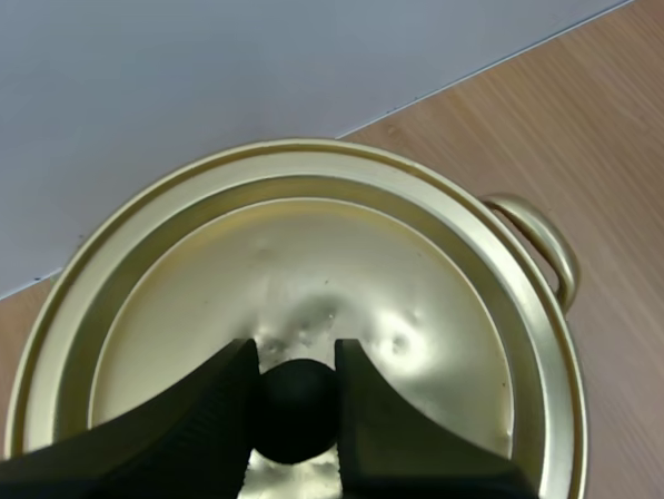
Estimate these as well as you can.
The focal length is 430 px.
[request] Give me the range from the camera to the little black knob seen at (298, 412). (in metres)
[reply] about 0.111 m
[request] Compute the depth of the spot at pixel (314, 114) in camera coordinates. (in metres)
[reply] about 0.244 m
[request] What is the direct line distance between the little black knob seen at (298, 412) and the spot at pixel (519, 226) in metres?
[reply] about 0.092 m
